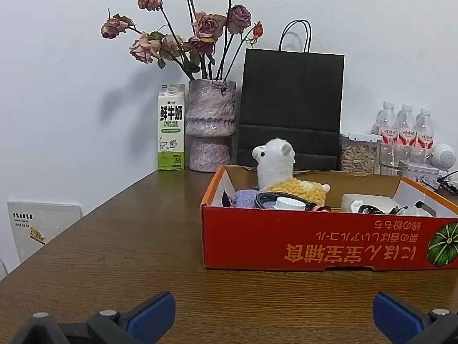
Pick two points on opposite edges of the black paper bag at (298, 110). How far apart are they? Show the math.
Physical size: about 26.1 cm
Edge pixels: (237, 107), (340, 113)
Size in the image = sqrt((340 - 237)^2 + (113 - 107)^2) = 103 px
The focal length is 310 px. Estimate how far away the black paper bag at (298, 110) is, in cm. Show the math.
Depth = focal length * physical size / size in the image = 310 * 26.1 / 103 = 78.6 cm
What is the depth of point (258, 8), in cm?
75.1
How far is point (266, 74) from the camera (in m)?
0.727
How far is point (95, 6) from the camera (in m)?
0.725
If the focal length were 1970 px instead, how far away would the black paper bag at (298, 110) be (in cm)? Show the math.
Depth = focal length * physical size / size in the image = 1970 * 26.1 / 103 = 499.2 cm
